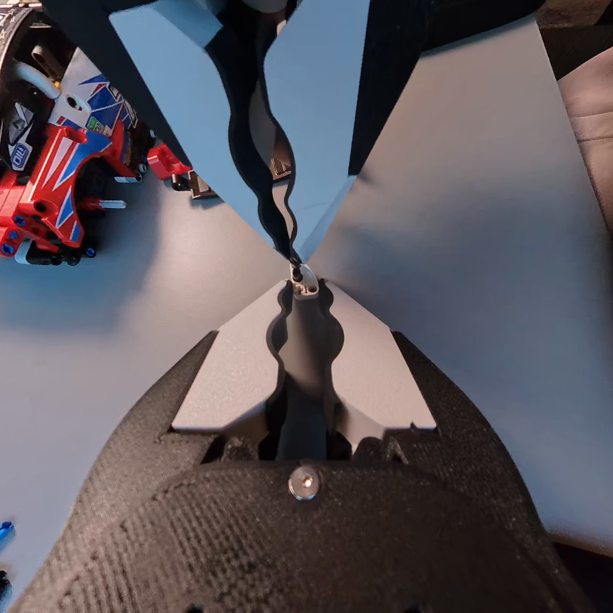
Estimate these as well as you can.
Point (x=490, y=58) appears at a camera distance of 20.0 cm.
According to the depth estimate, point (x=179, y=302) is 16.1 cm from the camera.
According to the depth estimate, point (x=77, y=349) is 15.6 cm from the camera.
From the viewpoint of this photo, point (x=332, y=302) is 11.2 cm away.
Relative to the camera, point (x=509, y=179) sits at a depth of 17.0 cm.
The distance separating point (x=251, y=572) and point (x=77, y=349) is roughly 17.5 cm.
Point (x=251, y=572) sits 4.0 cm from the camera.
